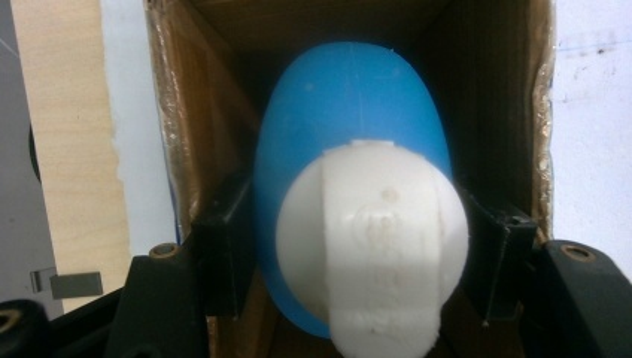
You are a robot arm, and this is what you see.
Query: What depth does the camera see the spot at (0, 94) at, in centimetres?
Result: 95.0 centimetres from the camera.
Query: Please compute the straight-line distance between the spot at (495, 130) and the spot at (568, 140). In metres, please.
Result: Around 0.193 metres.
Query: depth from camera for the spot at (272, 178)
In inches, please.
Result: Depth: 3.3 inches.
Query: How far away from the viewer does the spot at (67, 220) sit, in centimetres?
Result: The depth is 27.8 centimetres.
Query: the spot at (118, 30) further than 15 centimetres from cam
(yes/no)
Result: Yes.
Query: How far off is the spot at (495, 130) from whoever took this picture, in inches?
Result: Roughly 4.0 inches.
